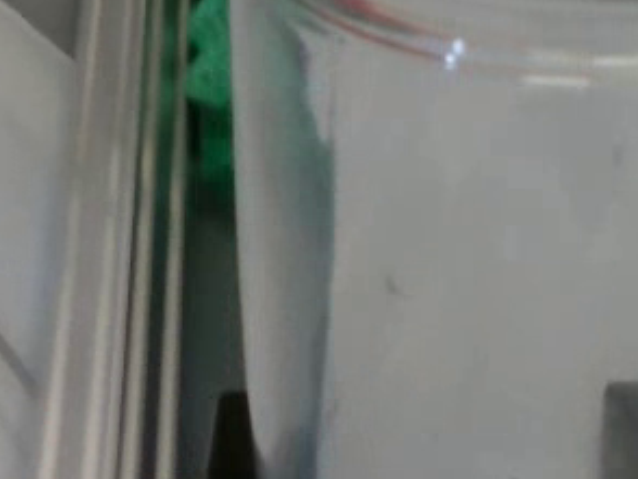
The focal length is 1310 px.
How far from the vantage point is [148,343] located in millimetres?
735

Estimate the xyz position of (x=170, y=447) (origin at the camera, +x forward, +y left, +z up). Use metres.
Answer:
(0.719, 0.082, -0.115)

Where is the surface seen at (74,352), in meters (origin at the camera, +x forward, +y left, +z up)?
(0.731, 0.137, -0.064)

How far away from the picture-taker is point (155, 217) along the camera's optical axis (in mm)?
799

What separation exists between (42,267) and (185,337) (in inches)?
3.93

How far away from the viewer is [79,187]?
0.82 metres

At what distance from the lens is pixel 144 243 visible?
77.7cm

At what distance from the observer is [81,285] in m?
0.76

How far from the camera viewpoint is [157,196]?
32.00 inches

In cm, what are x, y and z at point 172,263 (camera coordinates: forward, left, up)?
(79.5, 8.9, -1.5)

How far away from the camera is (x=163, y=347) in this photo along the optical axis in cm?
75.6

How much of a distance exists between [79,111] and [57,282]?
142 millimetres

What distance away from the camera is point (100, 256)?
2.511 ft

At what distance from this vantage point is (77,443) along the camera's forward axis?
69.1cm

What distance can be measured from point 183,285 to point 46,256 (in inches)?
3.43

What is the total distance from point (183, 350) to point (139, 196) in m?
0.10

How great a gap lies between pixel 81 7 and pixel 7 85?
0.11 m
